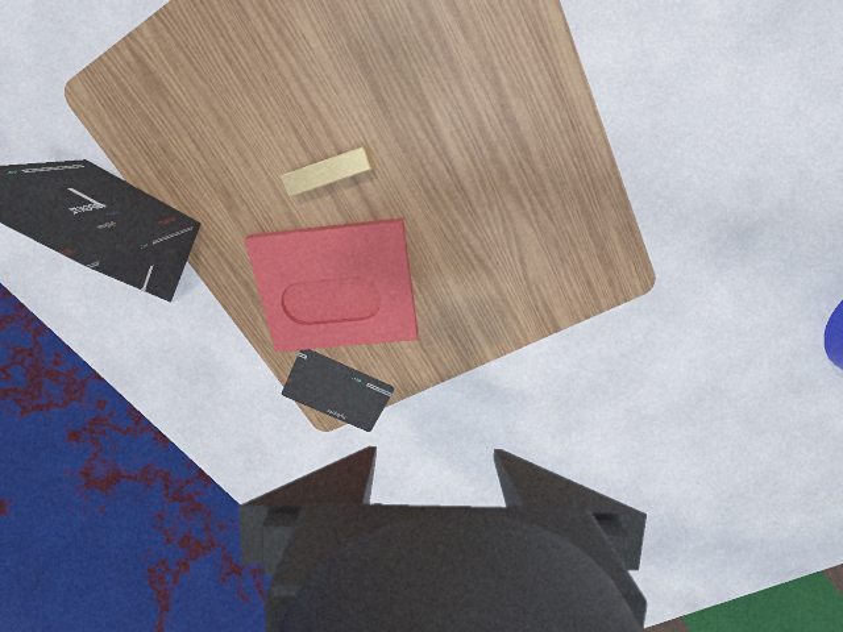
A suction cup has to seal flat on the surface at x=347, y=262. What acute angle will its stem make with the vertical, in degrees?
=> 0
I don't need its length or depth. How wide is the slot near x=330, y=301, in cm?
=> 3.5
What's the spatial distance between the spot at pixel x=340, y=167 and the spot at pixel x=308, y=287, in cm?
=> 9.4
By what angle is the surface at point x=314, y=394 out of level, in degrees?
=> 0
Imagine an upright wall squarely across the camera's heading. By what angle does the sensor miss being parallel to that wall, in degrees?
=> 67
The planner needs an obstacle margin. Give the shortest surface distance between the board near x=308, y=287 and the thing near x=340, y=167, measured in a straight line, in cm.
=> 2.5
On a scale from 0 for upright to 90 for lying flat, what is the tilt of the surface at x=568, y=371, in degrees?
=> 90
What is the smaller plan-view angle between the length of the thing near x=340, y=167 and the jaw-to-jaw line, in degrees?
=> 20
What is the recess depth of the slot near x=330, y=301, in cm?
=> 0.7
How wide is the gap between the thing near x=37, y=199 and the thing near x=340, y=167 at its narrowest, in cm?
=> 7.8
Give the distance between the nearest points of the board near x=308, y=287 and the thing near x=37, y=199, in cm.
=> 3.8
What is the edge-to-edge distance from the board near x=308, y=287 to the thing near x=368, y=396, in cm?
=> 0.4
